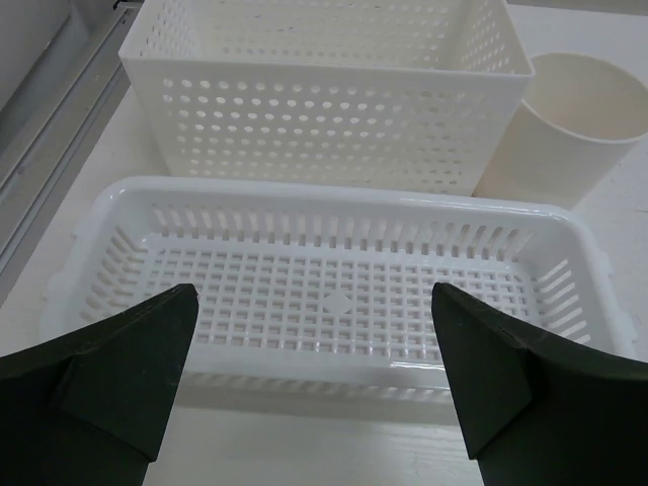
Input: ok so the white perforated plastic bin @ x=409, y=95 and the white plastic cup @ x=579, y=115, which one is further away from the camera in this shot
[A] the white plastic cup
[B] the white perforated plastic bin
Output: A
